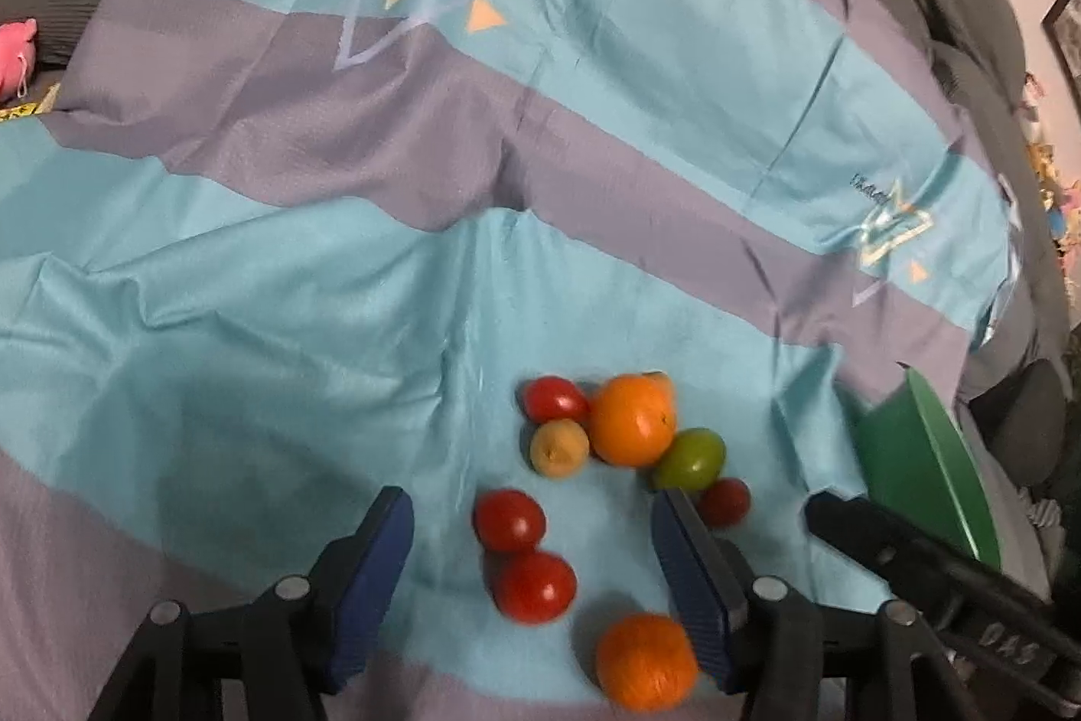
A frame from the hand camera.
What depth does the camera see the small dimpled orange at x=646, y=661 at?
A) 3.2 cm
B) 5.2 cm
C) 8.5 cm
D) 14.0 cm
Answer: D)
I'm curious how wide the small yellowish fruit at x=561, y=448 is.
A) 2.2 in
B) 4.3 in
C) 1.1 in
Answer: C)
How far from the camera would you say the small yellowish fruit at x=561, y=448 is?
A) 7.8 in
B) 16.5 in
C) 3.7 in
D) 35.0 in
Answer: A)
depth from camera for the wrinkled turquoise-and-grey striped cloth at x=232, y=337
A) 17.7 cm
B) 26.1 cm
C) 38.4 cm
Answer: A)
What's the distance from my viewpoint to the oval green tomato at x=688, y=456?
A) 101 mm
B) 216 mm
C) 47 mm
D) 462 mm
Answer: B)
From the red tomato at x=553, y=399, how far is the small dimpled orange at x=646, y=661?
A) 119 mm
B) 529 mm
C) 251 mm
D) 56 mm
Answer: A)
